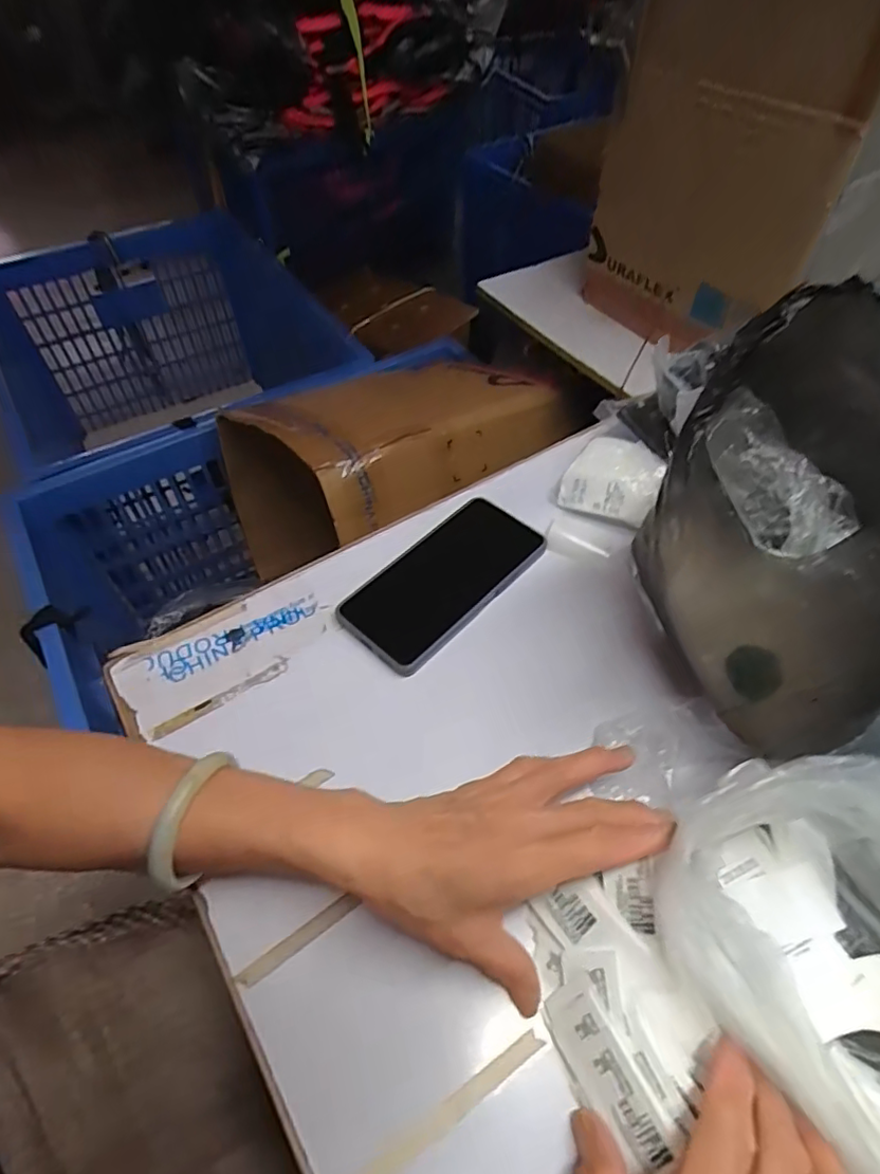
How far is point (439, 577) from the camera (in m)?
0.45
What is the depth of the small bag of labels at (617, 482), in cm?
50.5
